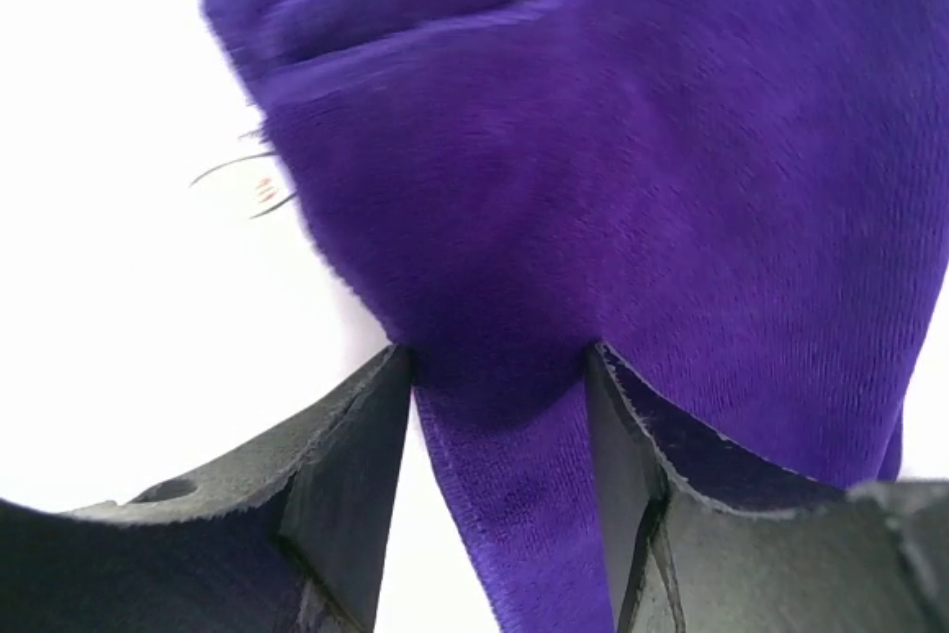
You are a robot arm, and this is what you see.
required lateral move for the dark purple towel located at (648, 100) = Right.
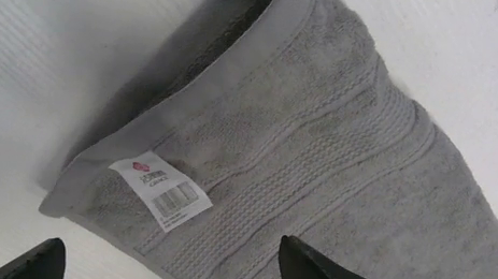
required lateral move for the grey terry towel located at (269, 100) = Right.
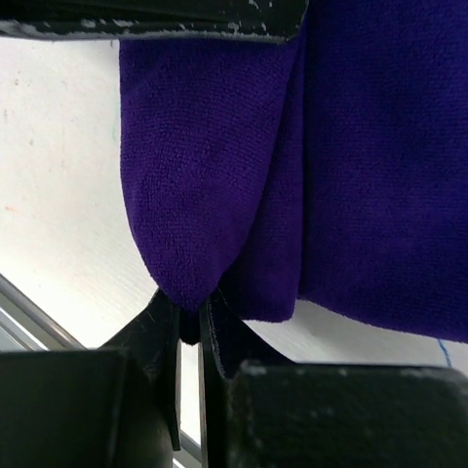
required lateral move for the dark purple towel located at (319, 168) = Right.
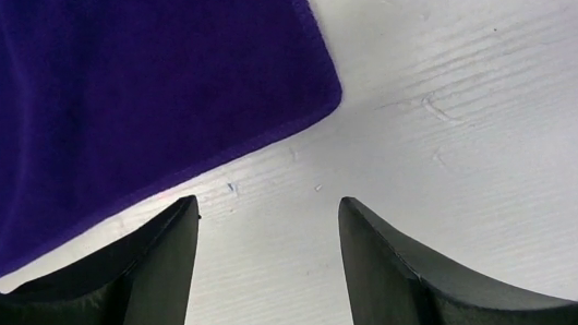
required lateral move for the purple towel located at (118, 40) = Left.
